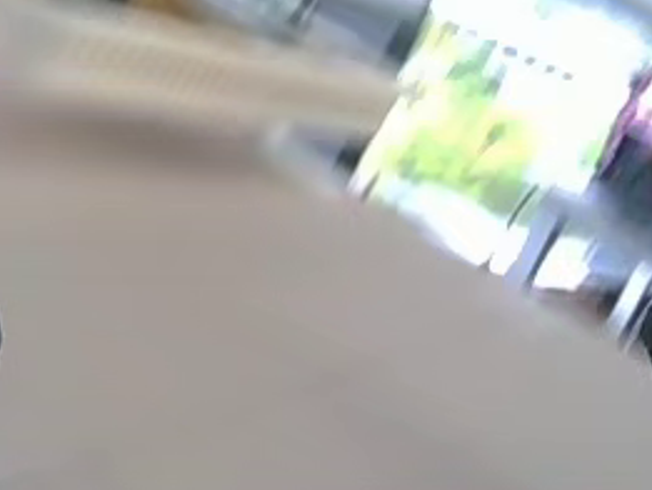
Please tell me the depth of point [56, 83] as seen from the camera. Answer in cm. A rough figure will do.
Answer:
45
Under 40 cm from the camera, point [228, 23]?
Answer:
nope
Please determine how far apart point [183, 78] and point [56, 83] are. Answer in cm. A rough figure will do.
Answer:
8
